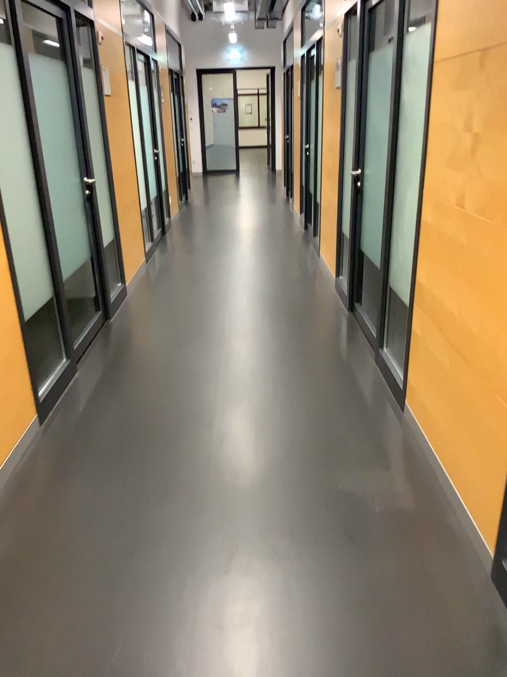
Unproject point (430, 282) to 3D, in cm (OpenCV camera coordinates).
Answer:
(74, -20, 232)

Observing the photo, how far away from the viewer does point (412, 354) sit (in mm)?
2629

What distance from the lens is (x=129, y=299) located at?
15.2ft

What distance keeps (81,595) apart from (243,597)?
20.2 inches

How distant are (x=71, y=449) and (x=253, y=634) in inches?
51.2

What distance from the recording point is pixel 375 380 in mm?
3150

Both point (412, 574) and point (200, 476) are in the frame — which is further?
point (200, 476)

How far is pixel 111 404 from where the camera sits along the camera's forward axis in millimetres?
2986

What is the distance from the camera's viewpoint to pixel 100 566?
74.6 inches

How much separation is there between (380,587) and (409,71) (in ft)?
7.16

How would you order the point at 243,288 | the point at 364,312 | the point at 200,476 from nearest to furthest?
the point at 200,476, the point at 364,312, the point at 243,288

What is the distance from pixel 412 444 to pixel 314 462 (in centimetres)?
46

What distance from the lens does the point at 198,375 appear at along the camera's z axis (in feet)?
10.8

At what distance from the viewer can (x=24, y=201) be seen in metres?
2.59

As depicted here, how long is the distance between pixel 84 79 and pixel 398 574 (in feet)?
12.5

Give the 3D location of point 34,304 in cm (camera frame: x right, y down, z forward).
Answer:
(-102, -13, 264)

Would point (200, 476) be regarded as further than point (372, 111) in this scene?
No

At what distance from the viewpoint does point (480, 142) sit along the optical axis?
178 centimetres

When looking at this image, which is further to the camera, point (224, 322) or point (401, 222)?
point (224, 322)

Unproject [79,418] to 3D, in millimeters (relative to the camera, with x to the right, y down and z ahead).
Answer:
(-880, 440, 2854)

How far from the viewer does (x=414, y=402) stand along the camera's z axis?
2.62 meters

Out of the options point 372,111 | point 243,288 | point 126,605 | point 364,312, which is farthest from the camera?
point 243,288

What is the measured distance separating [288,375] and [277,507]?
119 cm
